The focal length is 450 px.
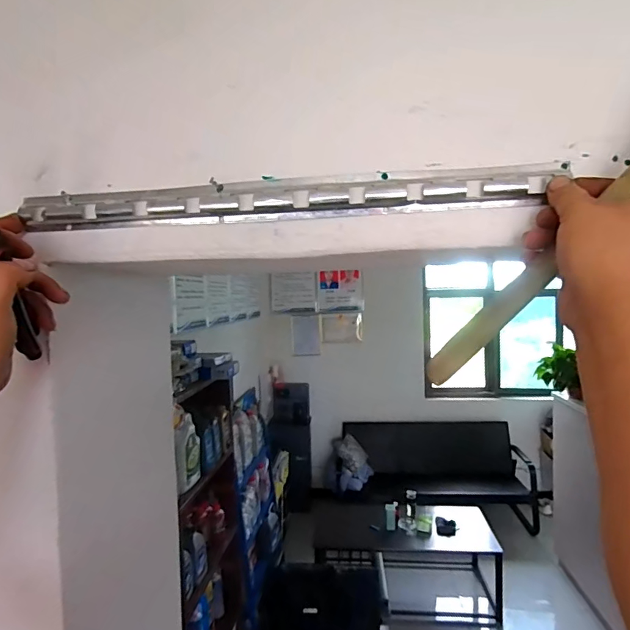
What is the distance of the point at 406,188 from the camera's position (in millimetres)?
385

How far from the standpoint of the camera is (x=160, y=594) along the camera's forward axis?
2.222 ft

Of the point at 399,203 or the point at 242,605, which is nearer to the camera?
the point at 399,203

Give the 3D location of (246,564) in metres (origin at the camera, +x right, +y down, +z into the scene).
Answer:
(-0.360, 1.318, 2.361)

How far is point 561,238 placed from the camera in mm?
325

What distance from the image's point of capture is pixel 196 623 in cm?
191.7

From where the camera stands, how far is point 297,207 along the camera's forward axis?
0.401 metres

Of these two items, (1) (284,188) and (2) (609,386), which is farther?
(1) (284,188)

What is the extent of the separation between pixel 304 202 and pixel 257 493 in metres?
2.527

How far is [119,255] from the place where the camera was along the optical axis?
43.1 cm

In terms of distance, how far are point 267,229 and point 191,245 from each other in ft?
0.238

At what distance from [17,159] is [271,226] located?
0.245m

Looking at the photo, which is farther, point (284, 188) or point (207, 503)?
point (207, 503)

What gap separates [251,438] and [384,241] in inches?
94.91

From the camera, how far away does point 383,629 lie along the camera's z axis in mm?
2140

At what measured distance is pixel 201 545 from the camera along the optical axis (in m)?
1.807

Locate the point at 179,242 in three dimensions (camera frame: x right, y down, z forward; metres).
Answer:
(-0.126, -0.067, 0.414)

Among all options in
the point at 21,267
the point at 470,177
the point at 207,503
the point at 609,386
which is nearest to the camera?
the point at 609,386

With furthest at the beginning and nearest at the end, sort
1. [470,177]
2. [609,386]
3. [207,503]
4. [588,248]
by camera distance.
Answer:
1. [207,503]
2. [470,177]
3. [588,248]
4. [609,386]

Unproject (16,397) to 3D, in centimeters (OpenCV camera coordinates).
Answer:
(-29.6, 8.1, 44.3)

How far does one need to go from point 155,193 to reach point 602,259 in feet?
1.209

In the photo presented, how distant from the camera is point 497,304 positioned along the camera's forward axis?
37.2 centimetres

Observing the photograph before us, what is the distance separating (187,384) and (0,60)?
1.493 m
